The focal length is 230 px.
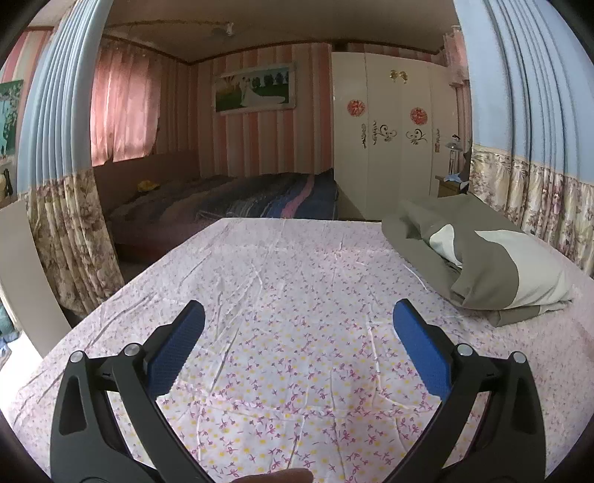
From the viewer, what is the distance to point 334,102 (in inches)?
90.87

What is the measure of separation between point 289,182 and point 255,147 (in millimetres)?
1145

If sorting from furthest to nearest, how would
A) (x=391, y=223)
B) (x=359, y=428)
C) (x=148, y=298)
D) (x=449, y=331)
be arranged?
(x=391, y=223)
(x=148, y=298)
(x=449, y=331)
(x=359, y=428)

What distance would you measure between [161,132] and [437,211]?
344.9cm

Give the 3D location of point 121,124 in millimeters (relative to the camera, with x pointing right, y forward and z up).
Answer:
(-2013, 1794, 1293)

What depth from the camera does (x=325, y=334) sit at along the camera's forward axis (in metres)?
0.225

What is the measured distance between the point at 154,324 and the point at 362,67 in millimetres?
2965

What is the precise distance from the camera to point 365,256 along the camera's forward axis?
0.391 metres

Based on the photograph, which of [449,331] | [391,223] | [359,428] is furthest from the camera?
[391,223]

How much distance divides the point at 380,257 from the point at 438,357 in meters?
0.335

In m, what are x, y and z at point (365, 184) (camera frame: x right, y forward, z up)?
(0.794, 2.578, 0.625)

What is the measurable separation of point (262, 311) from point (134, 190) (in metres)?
2.715

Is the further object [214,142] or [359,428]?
[214,142]

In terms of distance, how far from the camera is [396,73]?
6.623 ft

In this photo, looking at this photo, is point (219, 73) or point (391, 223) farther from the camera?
point (219, 73)

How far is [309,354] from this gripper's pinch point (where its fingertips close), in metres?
0.104

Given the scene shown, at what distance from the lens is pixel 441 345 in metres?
0.066

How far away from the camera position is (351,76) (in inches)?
84.46

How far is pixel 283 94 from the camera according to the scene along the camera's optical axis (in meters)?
2.833

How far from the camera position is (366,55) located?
2010 mm

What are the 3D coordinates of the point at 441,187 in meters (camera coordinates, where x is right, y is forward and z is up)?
(1.363, 1.830, 0.478)

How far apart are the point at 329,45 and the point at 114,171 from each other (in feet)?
10.722

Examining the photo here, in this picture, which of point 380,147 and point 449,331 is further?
point 380,147

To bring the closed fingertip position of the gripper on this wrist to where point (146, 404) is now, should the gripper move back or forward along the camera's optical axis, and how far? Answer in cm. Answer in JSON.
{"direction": "back", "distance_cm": 9.2}

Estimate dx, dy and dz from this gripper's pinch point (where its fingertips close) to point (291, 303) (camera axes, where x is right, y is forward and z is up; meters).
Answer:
(-0.007, 0.146, -0.047)

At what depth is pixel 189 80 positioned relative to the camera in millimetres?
2872

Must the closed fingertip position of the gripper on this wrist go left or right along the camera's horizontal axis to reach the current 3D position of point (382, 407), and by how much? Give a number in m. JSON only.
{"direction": "right", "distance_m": 0.068}
